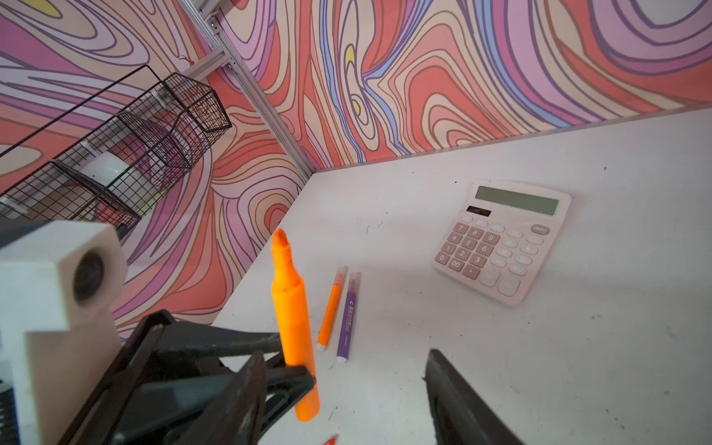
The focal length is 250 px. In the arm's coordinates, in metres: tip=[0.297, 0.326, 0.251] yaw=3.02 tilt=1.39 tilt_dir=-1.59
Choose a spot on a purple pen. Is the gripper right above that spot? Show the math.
Purple pen: pixel (347, 315)
Where the gripper would land: below the image
Gap right in the image ≈ -0.113 m
Gap up in the image ≈ 0.171 m
Image right, in the arm's axes = (cos(yaw), sin(yaw)) = (cos(3.02), sin(3.02)) = (-0.993, 0.121)
Image up, in the arm's axes = (-sin(yaw), cos(yaw)) = (-0.121, -0.993)
Move = gap right × image right + gap up × image up = -0.113 × (-0.993, 0.121) + 0.171 × (-0.121, -0.993) = (0.092, -0.183) m
Target = tip + move = (0.297, 0.326) + (0.092, -0.183) = (0.389, 0.143) m
Length of the move = √(0.092² + (-0.183)²) = 0.205 m
Lined up (within 0.02 m)? 0.205 ≥ 0.02, so no
